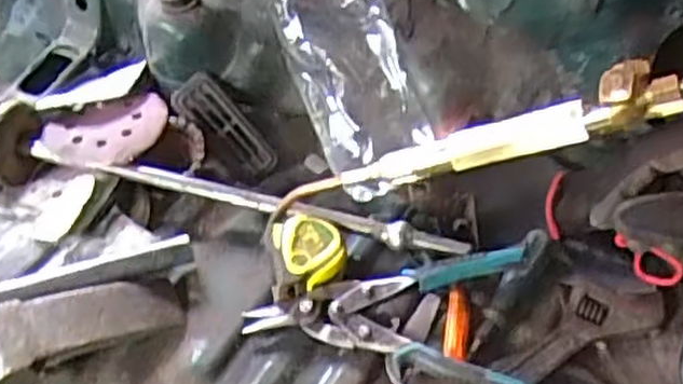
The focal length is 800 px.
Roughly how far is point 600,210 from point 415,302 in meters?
0.25

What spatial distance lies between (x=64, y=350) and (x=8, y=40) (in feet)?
2.08

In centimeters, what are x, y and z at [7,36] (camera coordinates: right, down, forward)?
(-45.7, -21.2, 109.0)

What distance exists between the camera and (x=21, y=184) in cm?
76.2

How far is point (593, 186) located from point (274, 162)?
30.0 centimetres

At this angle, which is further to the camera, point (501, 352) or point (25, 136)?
point (25, 136)

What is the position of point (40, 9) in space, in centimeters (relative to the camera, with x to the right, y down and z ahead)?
(-37.7, -22.8, 100.3)

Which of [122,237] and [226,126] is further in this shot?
[226,126]

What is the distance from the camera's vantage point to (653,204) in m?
0.42

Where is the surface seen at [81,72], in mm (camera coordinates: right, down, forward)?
(-295, -134, 906)

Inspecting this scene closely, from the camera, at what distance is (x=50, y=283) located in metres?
0.64

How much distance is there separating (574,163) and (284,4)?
292 millimetres

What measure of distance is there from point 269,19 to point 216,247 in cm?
22.4

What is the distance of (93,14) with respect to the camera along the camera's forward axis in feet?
3.06

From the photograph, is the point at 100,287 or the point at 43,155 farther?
the point at 43,155

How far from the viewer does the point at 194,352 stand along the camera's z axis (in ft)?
2.10

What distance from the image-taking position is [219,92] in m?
0.78

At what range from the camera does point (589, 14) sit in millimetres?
722

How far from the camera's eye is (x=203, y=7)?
2.454 feet

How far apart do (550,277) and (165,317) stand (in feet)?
1.09

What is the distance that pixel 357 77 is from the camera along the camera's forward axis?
29.39 inches
